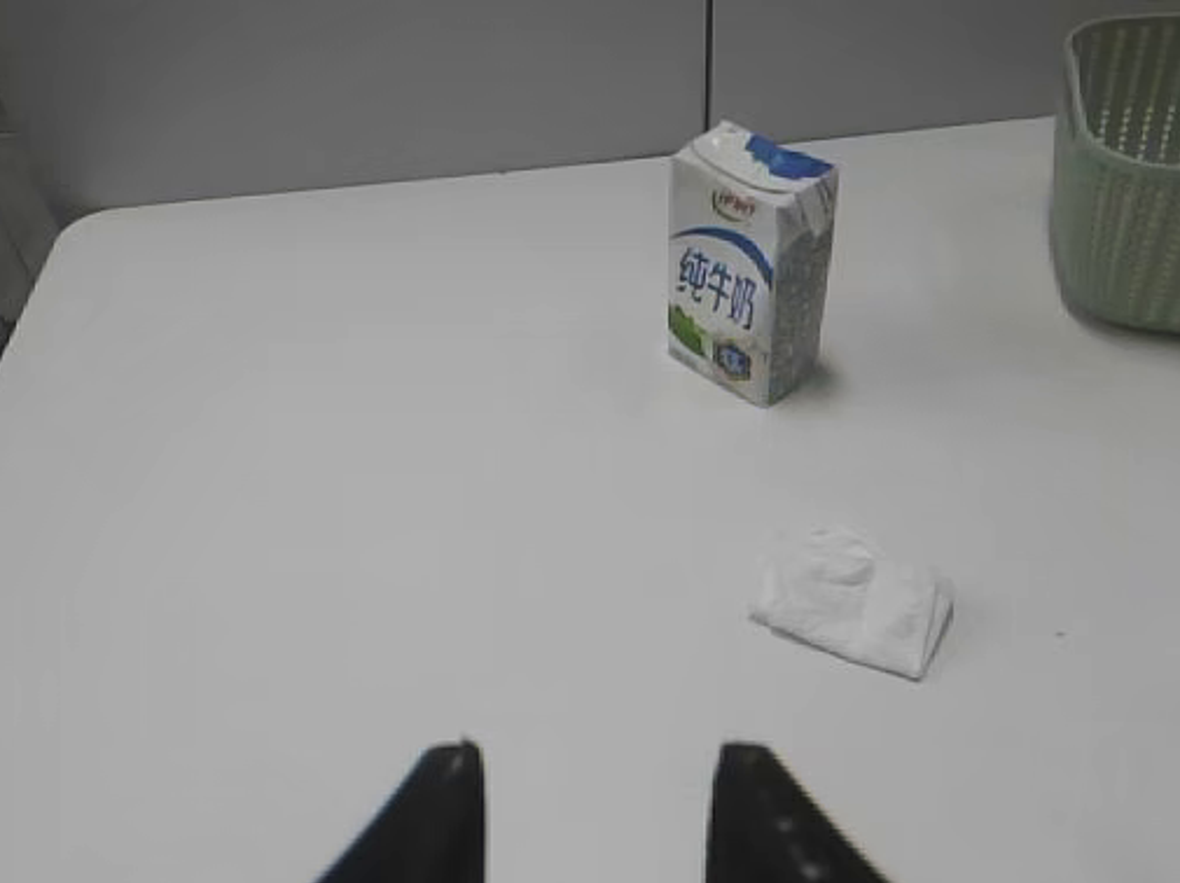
[request] Can the hand, opened 31 millimetres, get around the white-and-blue milk carton?
[reply] nope
[request] Distance of the white-and-blue milk carton from the lens? No need to be exact. Tell me briefly.
[reply] The distance from the camera to the white-and-blue milk carton is 464 millimetres.
[request] Along its longest axis, how long is the white-and-blue milk carton? No need to be exact. Tell me briefly.
[reply] At full length, the white-and-blue milk carton measures close to 109 millimetres.
